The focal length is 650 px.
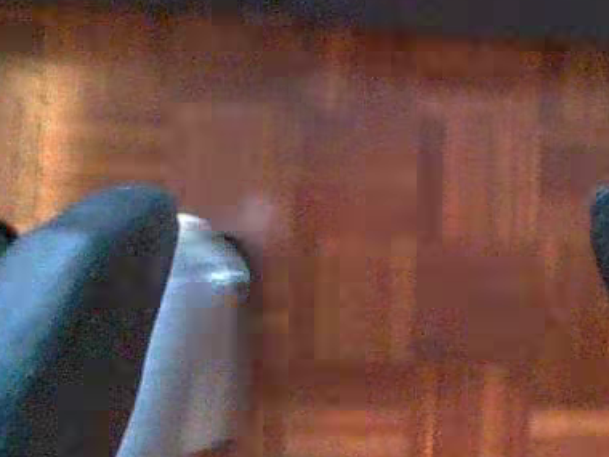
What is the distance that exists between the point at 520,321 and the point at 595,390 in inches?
4.63

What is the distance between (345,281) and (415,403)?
15.5cm

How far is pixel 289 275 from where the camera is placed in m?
0.696

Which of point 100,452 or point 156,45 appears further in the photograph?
point 156,45

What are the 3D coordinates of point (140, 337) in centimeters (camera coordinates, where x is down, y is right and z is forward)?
(1.5, -2.2, 9.2)

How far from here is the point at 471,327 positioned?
70.2 centimetres

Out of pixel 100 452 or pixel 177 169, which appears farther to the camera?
pixel 177 169

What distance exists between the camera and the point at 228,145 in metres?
0.682

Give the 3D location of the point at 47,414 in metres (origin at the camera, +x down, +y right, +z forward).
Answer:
(0.018, -0.025, 0.067)

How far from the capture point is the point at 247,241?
0.693 metres

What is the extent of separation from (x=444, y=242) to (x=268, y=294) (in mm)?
197

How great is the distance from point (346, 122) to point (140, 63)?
22.3cm

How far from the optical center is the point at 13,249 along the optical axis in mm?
75

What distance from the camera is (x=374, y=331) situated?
2.310 ft

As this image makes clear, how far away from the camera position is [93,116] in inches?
26.76

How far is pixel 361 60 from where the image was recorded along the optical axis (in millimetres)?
672

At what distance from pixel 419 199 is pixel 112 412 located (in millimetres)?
624

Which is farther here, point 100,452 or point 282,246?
point 282,246

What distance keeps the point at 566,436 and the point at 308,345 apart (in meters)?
0.307

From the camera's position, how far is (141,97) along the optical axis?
0.677 meters

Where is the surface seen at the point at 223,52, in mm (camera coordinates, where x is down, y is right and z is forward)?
(-185, -83, 671)
